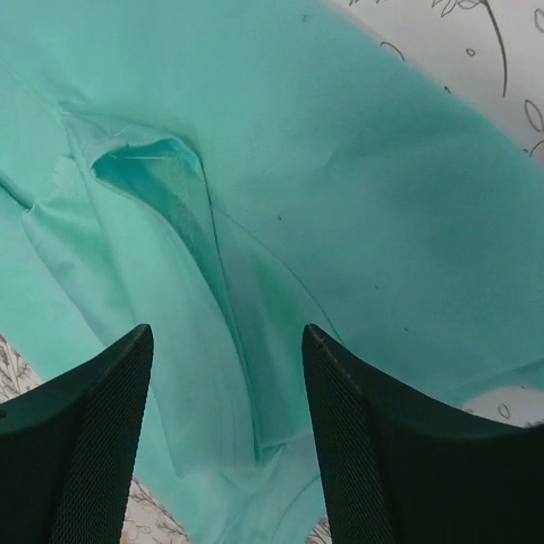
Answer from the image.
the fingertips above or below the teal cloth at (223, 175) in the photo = below
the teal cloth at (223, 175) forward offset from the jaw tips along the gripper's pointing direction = 8 cm
